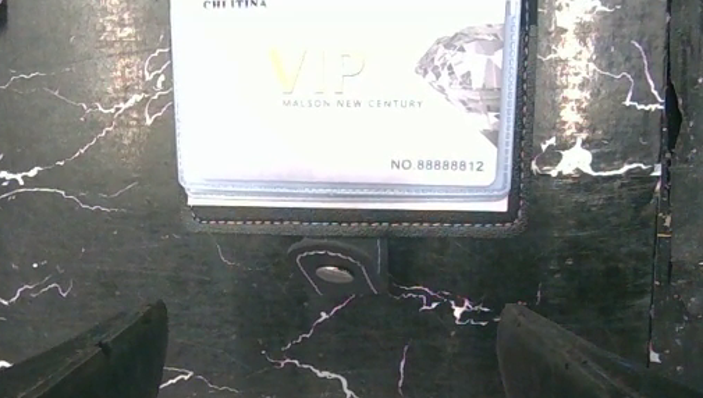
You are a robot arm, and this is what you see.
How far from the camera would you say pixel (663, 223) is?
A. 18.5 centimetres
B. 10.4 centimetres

A. 18.5 centimetres

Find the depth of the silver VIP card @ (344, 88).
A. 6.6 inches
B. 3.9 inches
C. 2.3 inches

A. 6.6 inches

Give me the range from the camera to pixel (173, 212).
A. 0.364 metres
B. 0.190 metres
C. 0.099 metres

B. 0.190 metres

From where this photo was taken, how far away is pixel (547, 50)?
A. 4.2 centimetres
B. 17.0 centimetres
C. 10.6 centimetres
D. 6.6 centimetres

B. 17.0 centimetres

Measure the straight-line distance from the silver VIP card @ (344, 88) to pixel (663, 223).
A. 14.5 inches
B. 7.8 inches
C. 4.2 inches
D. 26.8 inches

C. 4.2 inches

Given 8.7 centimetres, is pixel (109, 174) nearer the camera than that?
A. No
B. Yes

A. No

